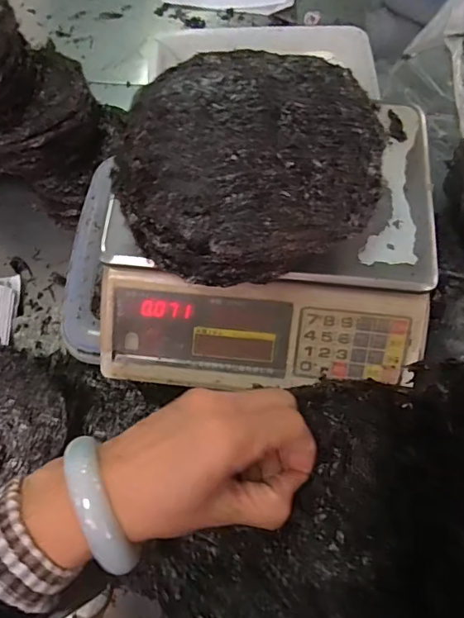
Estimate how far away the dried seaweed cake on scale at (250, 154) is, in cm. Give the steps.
Opposite edges: (113, 172), (382, 172)
Physical size ~ 24.1 cm
Size in the image = 382 - 113 = 269 px
Focal length ~ 480 px
Distance from the camera = focal length * physical size / size in the image = 480 * 24.1 / 269 = 43.0 cm
